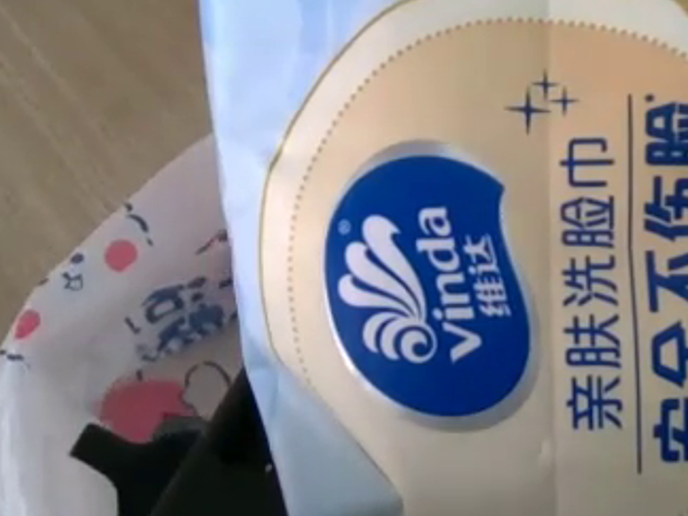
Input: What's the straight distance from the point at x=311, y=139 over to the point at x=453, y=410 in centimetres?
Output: From the point at x=311, y=139 to the point at x=453, y=410 it is 2.6 cm.
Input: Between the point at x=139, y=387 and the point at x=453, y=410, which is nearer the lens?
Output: Of the point at x=453, y=410 and the point at x=139, y=387, nearest the camera position is the point at x=453, y=410.
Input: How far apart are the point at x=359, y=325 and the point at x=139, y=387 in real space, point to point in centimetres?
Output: The distance of the point at x=359, y=325 from the point at x=139, y=387 is about 27.0 cm.
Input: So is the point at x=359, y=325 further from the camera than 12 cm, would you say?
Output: no
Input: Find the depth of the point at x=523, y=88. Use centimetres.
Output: Along the camera's viewing axis, the point at x=523, y=88 is 5.5 cm out.
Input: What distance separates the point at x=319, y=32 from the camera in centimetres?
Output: The camera sees the point at x=319, y=32 at a depth of 6.1 cm.
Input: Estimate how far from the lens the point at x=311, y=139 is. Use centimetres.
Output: The depth of the point at x=311, y=139 is 6.2 cm.
